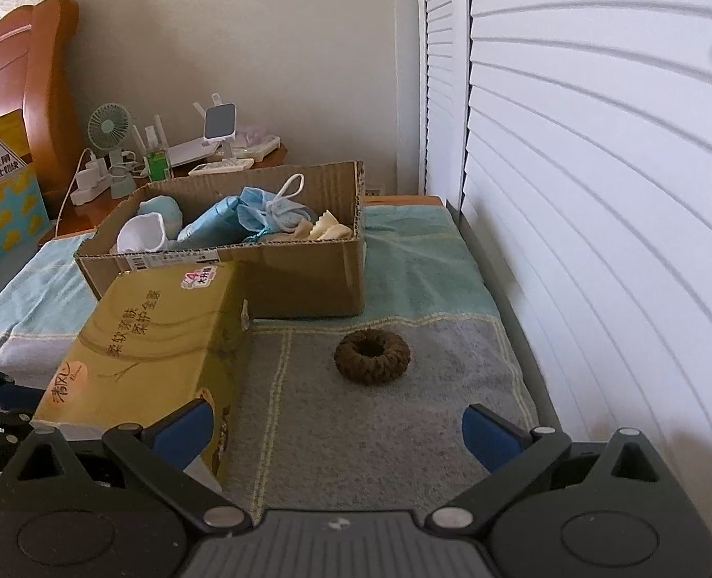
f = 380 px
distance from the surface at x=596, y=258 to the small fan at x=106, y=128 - 33.8 in
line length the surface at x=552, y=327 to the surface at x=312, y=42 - 32.7 in
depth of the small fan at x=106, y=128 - 25.2 in
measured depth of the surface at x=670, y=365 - 4.3 in
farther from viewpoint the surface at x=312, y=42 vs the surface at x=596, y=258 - the surface at x=312, y=42
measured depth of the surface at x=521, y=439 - 3.4 in
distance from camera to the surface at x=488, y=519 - 2.1 in
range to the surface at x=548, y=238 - 8.7 in
